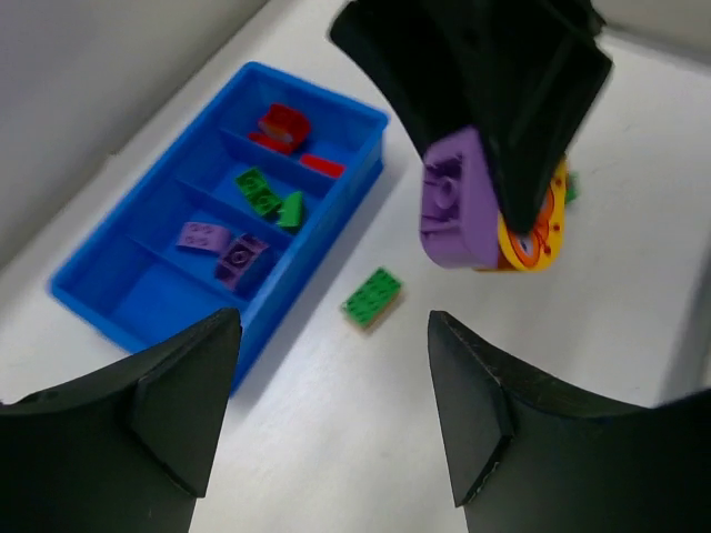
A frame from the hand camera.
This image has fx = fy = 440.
If a reach ended at the purple lego @ (460,208) instead of the green lego @ (292,208), which way must the arm go to fix it, left or right?
left

Suppose the robot wants the blue tray @ (141,289) dead centre in its view. Should it rotate the camera left or right?
left

For a loop over y counting down from height-1 in top-left-origin pixel coordinates, which is reached first, the small green studded plastic brick @ (367,304) or the purple lego @ (460,208)?
the small green studded plastic brick

Does `assert z(the purple lego @ (460,208)) <= z(the green lego @ (292,208))` pass, with z the distance along the camera's optical axis?
yes

With focus locked on the green lego @ (292,208), does the purple lego @ (460,208) sit in front of the focus or behind the focus?
in front of the focus

